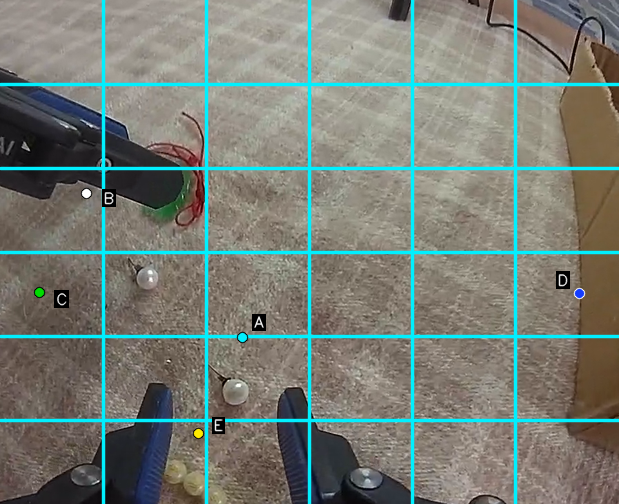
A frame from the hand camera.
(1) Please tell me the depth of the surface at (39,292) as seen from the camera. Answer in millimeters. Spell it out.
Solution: one hundred fifty millimetres
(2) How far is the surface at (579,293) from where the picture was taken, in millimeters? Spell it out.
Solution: one hundred seventy-seven millimetres
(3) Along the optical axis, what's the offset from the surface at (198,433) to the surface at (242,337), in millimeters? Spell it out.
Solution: twenty-one millimetres
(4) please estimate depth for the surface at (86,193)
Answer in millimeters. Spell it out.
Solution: one hundred eighty-two millimetres
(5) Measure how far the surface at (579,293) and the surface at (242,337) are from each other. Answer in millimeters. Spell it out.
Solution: one hundred sixty-two millimetres
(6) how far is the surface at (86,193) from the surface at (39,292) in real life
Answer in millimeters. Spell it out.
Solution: fifty-six millimetres
